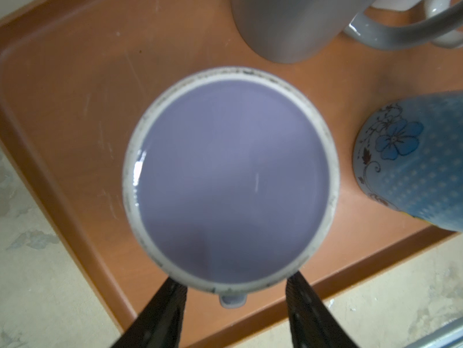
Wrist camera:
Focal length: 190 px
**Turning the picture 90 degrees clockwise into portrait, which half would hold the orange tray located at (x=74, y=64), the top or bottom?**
top

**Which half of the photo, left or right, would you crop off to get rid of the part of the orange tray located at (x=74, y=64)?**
left

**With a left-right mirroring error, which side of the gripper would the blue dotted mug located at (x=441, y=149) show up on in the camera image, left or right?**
left

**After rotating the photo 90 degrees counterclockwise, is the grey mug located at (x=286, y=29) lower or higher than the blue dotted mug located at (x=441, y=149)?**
lower

